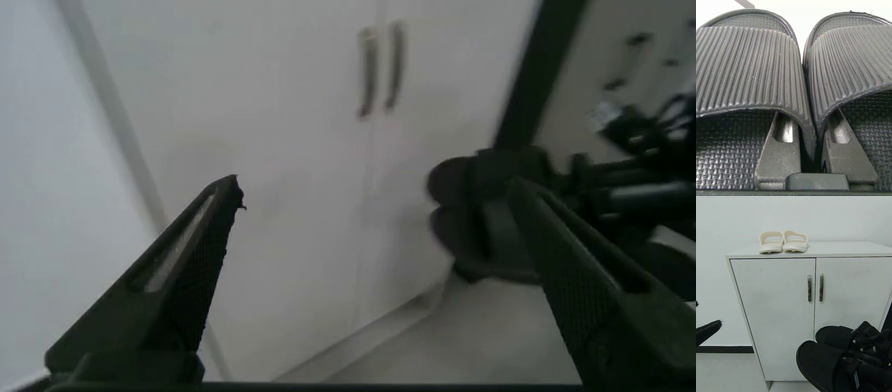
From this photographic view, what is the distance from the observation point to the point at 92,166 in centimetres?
19.2

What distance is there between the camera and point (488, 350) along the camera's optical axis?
2.380ft

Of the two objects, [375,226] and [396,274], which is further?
[396,274]

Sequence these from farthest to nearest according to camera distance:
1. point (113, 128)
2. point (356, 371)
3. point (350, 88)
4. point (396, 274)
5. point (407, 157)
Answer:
point (356, 371), point (396, 274), point (407, 157), point (350, 88), point (113, 128)

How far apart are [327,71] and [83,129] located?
0.155 metres

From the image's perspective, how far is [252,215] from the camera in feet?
0.911

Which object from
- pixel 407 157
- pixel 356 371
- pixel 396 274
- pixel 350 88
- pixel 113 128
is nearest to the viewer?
pixel 113 128

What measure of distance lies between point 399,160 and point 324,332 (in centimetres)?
24.5

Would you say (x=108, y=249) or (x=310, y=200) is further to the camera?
(x=310, y=200)

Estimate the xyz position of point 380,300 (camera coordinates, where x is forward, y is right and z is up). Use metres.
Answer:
(0.493, 0.049, -0.139)

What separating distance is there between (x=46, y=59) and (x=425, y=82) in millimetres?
270

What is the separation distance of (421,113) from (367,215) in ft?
0.376

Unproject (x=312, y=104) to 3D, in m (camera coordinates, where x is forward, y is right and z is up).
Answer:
(0.261, -0.024, 0.071)

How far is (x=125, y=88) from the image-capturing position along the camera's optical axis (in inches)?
7.22

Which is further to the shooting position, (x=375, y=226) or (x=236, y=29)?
(x=375, y=226)

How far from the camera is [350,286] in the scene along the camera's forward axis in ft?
1.395

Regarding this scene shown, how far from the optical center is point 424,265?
1.693 ft

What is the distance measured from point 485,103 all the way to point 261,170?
0.918ft

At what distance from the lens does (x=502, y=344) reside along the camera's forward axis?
2.420 ft

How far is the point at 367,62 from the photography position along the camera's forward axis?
273 mm

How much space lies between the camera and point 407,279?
1.666 ft

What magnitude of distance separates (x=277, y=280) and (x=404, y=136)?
0.603 ft

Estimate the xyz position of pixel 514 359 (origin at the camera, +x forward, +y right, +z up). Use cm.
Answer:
(71.5, 34.7, -32.4)
